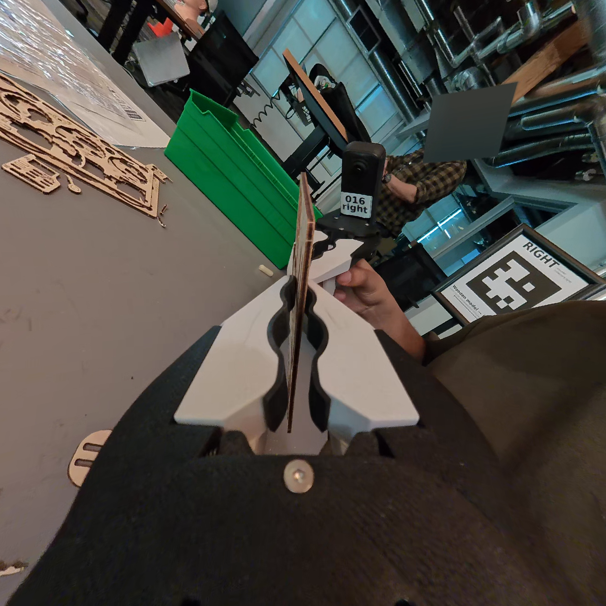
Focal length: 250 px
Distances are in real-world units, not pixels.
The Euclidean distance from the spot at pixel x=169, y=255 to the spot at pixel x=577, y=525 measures 0.383 meters.
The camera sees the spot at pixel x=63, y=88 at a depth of 0.310 meters.
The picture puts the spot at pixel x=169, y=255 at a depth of 0.276 meters.
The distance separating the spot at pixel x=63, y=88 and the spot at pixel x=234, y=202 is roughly 0.231 meters.
